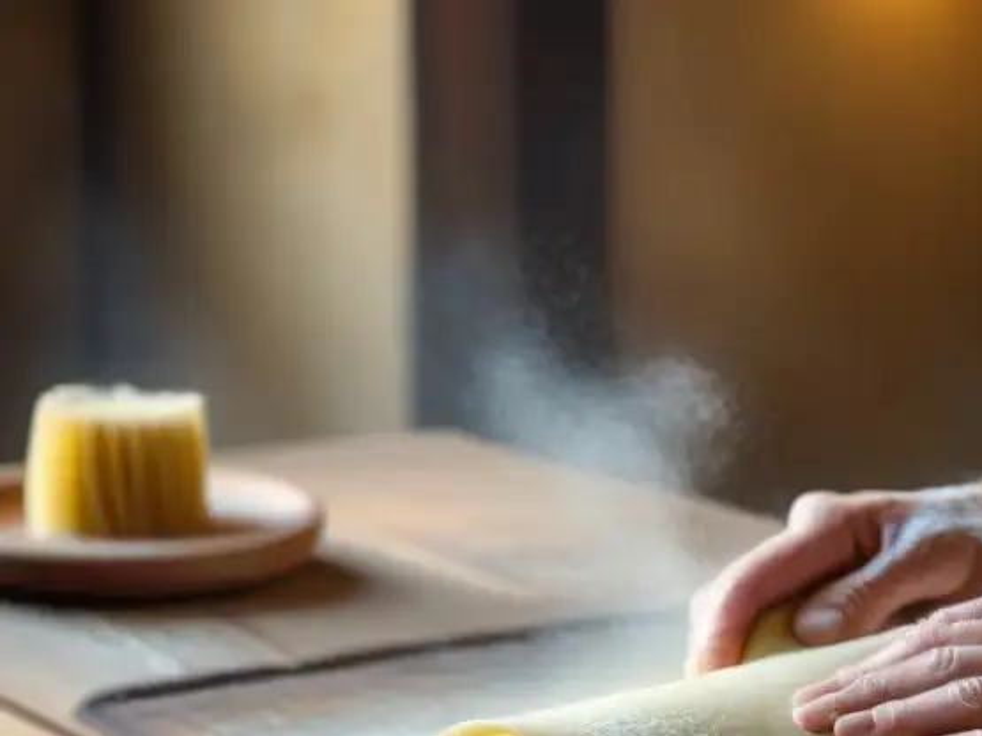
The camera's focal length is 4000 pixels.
[INFO] estimated width of the bundle of dried pasta: 0.09 meters
[INFO] the bundle of dried pasta depth: 1.98 meters
